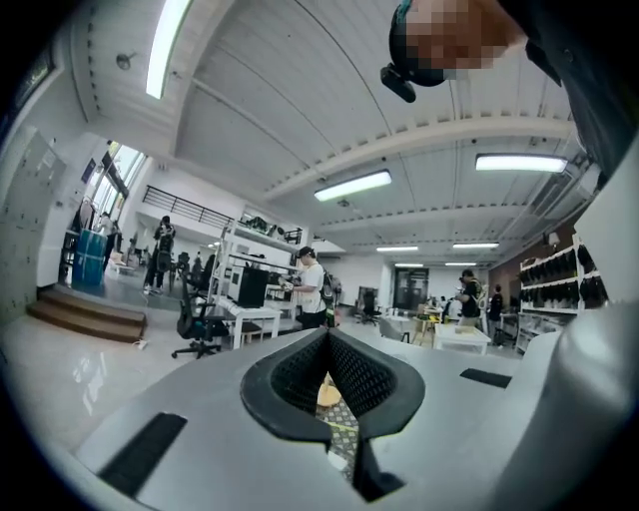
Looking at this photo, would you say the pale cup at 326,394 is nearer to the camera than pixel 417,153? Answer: Yes
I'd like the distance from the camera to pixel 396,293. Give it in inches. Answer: It's roughly 221.3 in from the lens.
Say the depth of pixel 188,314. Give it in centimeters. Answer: About 120.9 cm.
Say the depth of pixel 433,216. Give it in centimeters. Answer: It's 262.7 cm away.
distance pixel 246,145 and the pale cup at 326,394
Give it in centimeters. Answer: About 279.2 cm apart.
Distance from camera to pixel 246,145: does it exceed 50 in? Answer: Yes
